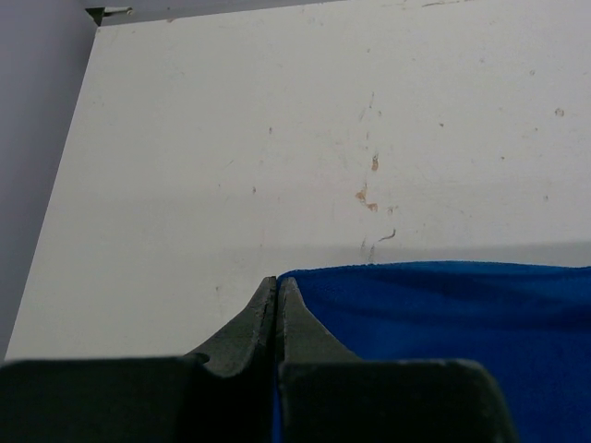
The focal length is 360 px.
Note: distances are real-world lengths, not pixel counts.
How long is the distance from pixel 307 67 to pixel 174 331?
0.899ft

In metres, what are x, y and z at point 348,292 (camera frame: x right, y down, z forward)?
(0.033, 0.048, 0.256)

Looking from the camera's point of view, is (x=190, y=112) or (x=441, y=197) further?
(x=190, y=112)

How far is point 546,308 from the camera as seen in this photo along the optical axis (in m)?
0.246

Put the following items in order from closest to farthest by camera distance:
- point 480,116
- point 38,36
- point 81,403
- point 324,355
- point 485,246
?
point 81,403
point 324,355
point 485,246
point 480,116
point 38,36

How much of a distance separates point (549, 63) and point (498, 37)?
0.052 metres

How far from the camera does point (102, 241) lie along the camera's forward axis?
12.61 inches

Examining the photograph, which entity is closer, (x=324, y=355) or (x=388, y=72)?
(x=324, y=355)

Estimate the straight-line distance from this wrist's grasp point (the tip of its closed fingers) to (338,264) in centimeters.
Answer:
14.1

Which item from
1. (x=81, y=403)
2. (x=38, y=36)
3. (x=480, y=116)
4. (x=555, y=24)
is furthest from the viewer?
(x=38, y=36)

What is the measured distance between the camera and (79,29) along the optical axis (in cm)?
43.8

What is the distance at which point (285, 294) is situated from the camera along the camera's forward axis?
0.400 ft

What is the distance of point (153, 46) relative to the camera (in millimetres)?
398

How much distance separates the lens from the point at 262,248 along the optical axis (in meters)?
0.297

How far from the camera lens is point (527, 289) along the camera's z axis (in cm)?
24.9

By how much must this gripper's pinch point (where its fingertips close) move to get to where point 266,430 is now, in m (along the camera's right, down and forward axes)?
(0.002, 0.013, -0.083)

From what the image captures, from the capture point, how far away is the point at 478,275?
257 mm

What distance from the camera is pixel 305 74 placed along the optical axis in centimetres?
35.5

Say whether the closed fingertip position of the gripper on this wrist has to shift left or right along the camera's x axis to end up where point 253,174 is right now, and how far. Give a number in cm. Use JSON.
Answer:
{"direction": "left", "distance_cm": 3.5}

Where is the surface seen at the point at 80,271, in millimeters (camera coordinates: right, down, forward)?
(-194, 41, 313)

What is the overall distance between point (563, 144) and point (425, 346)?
204 millimetres

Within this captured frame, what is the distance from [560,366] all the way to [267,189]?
0.251 metres

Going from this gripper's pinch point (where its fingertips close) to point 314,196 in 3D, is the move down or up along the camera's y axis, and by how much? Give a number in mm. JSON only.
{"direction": "up", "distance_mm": 49}

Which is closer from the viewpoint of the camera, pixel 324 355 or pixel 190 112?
pixel 324 355

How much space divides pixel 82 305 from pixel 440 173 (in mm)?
321

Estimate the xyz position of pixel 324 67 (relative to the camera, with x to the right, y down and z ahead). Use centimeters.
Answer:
(2.3, -15.5, 35.4)

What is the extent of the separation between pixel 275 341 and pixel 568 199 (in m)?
0.290
